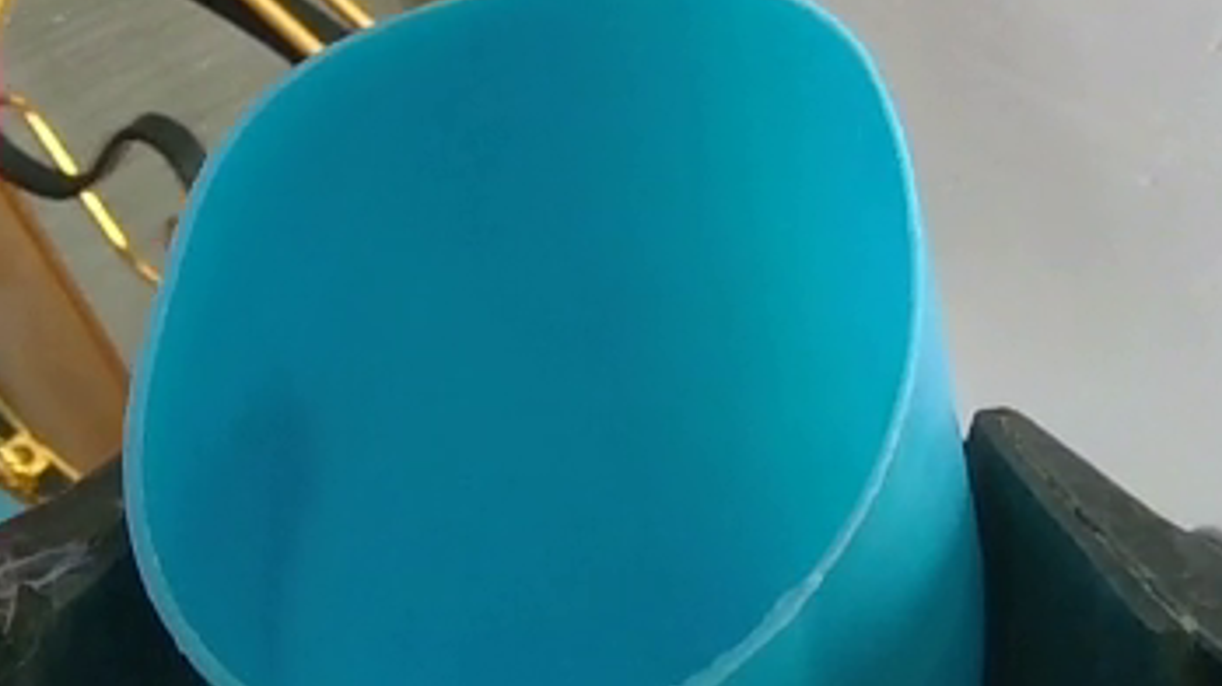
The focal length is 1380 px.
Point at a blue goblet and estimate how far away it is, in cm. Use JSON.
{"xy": [551, 533], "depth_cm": 14.9}
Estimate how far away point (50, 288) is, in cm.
50.0
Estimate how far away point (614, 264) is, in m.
0.146
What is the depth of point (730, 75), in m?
0.134
